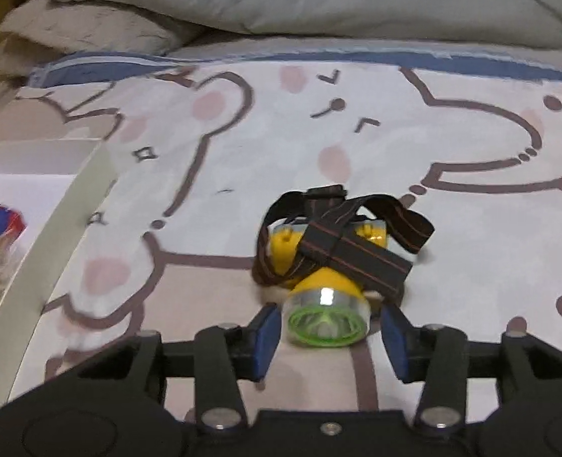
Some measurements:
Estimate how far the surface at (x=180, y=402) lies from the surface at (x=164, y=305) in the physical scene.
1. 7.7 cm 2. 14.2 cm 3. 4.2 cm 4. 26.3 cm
1
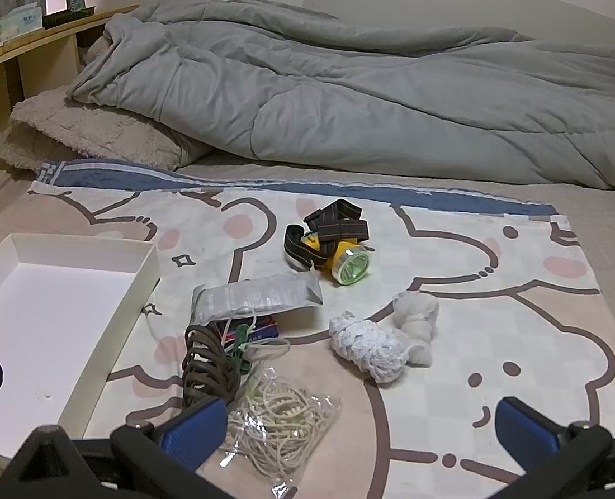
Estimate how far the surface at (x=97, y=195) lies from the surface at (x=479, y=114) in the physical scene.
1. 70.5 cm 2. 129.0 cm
1
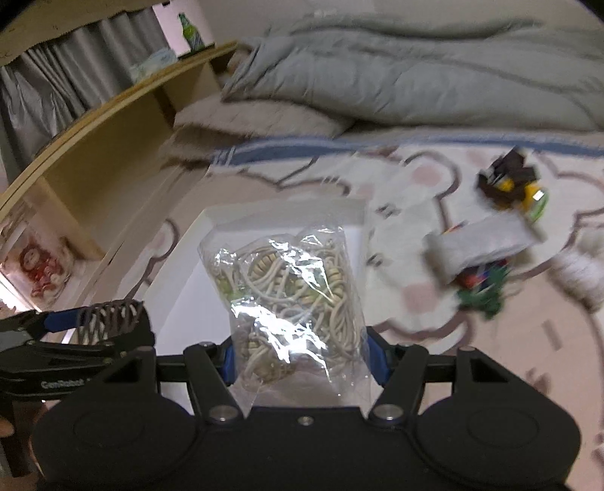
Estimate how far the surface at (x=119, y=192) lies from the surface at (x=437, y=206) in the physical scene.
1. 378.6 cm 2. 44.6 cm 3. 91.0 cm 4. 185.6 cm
3
